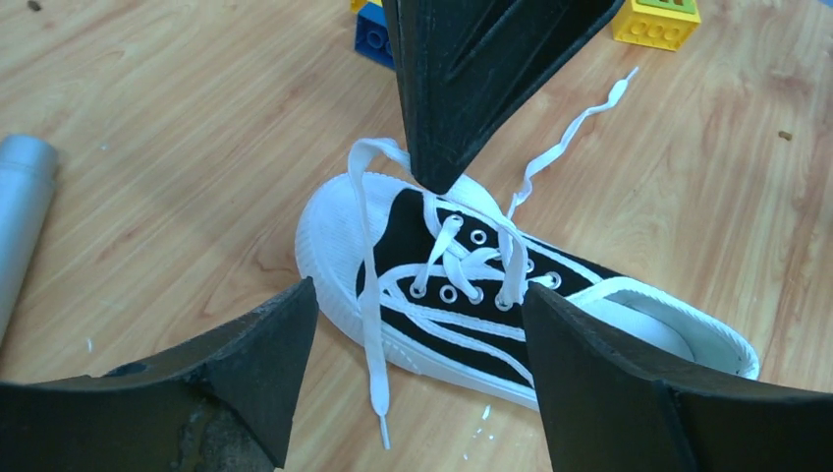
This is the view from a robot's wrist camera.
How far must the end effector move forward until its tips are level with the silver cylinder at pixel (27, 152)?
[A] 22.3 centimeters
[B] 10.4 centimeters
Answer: B
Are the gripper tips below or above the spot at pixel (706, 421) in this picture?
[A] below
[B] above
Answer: B
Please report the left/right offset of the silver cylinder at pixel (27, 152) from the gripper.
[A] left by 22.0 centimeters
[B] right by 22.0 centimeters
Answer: A
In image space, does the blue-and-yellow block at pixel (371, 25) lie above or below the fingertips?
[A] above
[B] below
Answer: A
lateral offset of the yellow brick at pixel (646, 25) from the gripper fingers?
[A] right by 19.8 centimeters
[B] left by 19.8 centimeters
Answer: A
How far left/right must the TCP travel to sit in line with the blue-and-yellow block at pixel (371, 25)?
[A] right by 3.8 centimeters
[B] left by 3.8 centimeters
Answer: B
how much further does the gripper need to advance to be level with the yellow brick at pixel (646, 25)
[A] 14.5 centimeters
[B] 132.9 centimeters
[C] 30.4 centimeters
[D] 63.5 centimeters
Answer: C
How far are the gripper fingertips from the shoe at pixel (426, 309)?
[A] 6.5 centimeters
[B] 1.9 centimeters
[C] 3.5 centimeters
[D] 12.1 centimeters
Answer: A
